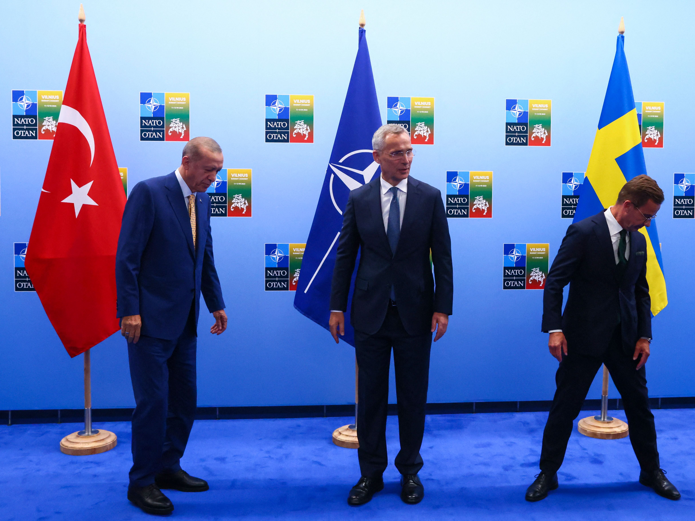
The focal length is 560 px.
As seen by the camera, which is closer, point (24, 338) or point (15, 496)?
point (15, 496)

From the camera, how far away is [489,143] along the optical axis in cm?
381

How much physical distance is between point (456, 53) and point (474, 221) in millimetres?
1126

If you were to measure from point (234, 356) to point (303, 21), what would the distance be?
7.38 feet

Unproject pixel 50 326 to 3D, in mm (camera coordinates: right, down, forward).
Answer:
(-1909, 423, 3683)

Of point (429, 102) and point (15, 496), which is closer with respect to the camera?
point (15, 496)

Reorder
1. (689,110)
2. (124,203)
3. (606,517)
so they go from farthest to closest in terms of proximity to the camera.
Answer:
(689,110) → (124,203) → (606,517)

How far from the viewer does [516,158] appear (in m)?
3.82

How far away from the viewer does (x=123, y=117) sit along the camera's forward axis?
363 centimetres

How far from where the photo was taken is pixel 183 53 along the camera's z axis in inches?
143

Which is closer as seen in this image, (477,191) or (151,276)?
(151,276)

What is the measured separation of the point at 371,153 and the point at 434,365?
1546mm

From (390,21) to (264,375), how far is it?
8.22ft

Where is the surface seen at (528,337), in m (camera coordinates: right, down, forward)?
(1.27, 0.55, 3.92)

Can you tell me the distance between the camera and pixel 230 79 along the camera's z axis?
12.0 feet

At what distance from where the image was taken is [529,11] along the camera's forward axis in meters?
3.76

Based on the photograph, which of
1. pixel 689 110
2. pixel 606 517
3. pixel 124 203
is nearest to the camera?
pixel 606 517

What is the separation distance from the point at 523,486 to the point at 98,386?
2.70 meters

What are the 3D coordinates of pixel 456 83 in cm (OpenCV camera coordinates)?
(74, -119, 376)

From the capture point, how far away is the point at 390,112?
12.3ft

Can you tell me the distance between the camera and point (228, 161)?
12.2ft

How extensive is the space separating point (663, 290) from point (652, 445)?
119 centimetres

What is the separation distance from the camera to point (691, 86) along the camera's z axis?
12.6 feet
